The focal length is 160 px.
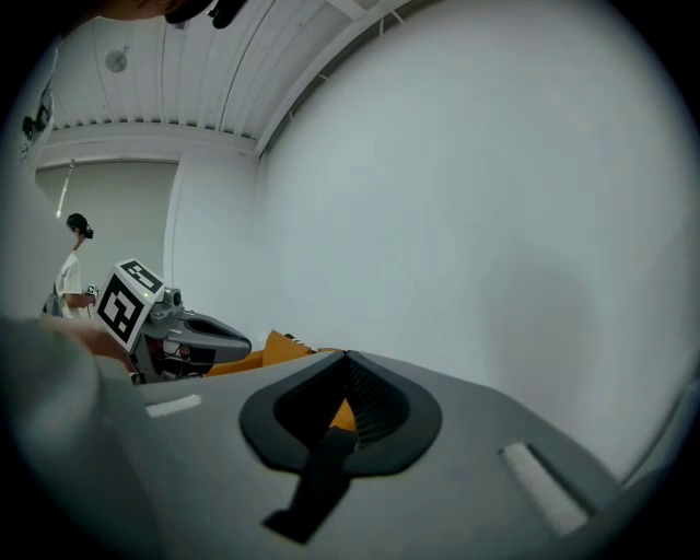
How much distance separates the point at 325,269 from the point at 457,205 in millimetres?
694

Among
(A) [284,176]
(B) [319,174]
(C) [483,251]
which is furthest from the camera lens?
(A) [284,176]

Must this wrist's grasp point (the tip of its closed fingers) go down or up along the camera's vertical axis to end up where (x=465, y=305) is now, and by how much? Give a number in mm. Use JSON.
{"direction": "down", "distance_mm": 35}

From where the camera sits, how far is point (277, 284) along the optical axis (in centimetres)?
142.6

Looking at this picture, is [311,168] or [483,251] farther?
[311,168]

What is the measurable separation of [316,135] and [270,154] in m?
1.280

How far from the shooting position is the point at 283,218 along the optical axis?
4.401 ft

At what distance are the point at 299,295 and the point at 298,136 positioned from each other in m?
1.476

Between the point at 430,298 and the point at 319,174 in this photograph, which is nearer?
the point at 430,298

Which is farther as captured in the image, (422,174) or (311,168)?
(311,168)

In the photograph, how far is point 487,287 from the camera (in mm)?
382

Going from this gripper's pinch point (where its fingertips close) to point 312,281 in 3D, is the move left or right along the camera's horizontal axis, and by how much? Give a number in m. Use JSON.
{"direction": "left", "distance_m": 0.224}

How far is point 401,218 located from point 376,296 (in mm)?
322

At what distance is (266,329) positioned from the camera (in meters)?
1.727

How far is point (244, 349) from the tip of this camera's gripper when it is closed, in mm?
156

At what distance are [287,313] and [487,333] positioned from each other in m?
1.288

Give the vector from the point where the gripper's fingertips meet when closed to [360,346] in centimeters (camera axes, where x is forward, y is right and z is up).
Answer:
(61.4, 5.6, -26.9)

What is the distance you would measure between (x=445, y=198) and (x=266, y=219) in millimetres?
1793

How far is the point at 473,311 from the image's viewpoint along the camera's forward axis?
1.339ft

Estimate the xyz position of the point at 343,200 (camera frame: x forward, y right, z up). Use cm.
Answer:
(80.4, -2.9, 38.5)

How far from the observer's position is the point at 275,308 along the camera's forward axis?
1483 mm

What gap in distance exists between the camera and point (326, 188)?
0.912 meters

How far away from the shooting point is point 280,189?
4.689 ft

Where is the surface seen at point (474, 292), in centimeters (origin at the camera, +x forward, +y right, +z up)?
(40.8, 35.7, -4.8)

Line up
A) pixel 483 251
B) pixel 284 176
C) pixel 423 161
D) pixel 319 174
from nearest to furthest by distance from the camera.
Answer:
pixel 483 251 → pixel 423 161 → pixel 319 174 → pixel 284 176

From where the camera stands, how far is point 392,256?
0.612m

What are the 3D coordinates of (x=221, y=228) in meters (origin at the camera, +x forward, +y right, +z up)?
(1.693, -1.571, 0.587)
